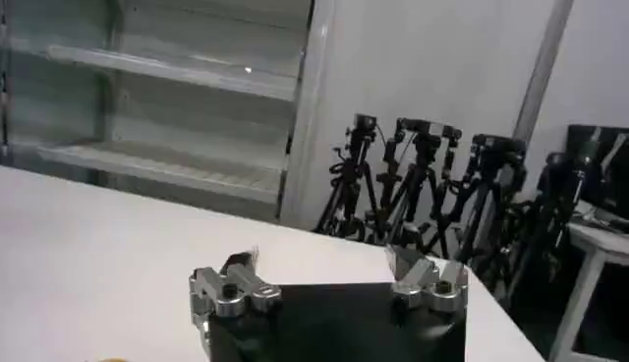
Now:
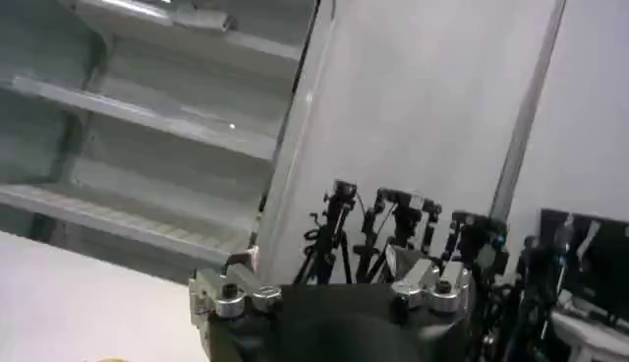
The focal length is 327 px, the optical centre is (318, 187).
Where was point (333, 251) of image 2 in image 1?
[358, 180]
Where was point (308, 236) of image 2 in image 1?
[333, 170]
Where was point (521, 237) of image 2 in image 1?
[544, 154]
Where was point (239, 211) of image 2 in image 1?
[267, 152]
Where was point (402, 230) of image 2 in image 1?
[423, 156]
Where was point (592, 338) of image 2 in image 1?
[607, 244]
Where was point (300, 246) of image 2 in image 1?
[327, 179]
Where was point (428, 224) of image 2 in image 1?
[449, 149]
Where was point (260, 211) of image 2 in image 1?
[288, 150]
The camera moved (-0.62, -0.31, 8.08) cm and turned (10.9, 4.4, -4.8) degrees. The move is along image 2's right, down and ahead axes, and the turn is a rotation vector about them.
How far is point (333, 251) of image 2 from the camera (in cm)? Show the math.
Match in image 1: (358, 180)
Lens distortion: small
Without the rotation = (358, 180) rotated by (-10.9, -4.4, 4.8) degrees = (331, 245)
Disparity in y = 245 - 251 = -6 px, too small to triangulate
Depth by eye: about 108.5 cm
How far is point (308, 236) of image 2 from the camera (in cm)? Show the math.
Match in image 1: (333, 170)
Lens distortion: small
Without the rotation = (333, 170) rotated by (-10.9, -4.4, 4.8) degrees = (307, 233)
Disparity in y = 233 - 236 = -3 px, too small to triangulate
Depth by eye: about 134.9 cm
